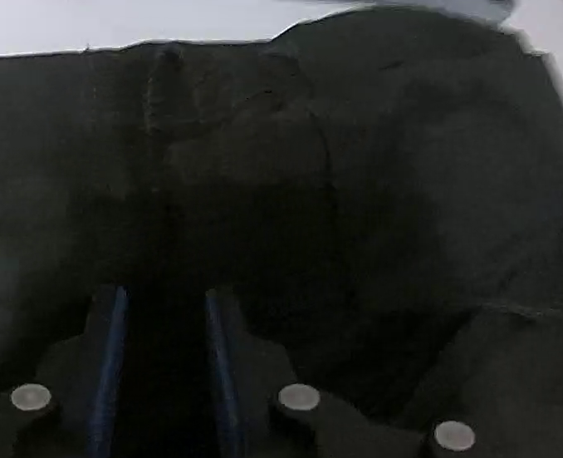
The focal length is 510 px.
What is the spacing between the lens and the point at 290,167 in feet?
0.52

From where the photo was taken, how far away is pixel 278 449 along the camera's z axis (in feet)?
0.24

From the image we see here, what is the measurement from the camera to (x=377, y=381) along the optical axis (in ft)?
0.47

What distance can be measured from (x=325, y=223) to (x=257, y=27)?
12.5 centimetres

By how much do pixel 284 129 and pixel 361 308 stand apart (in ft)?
0.20

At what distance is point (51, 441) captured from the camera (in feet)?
0.21

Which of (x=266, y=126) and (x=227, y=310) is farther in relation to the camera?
(x=266, y=126)

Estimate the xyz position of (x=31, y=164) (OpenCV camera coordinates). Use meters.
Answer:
(-0.068, -0.017, 0.125)

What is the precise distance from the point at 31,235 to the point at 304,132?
9.1cm

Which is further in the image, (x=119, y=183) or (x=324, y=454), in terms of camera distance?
(x=119, y=183)

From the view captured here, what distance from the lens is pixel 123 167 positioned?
13.6cm

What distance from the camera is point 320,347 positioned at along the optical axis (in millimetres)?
143

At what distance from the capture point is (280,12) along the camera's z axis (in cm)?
24.7

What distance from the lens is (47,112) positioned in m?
0.13

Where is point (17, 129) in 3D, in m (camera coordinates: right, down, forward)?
(-0.074, -0.028, 0.127)

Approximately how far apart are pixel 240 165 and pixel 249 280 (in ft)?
0.11

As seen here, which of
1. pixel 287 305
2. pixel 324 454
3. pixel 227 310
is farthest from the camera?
pixel 287 305

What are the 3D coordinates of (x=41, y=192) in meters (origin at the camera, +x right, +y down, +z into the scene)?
(-0.063, -0.009, 0.124)

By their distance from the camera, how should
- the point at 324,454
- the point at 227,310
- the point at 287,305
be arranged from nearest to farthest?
the point at 324,454 → the point at 227,310 → the point at 287,305

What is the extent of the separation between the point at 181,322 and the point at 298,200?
5.3 centimetres

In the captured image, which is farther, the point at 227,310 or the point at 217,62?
the point at 217,62

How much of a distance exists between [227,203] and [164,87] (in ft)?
0.14

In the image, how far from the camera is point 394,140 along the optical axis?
0.18 metres
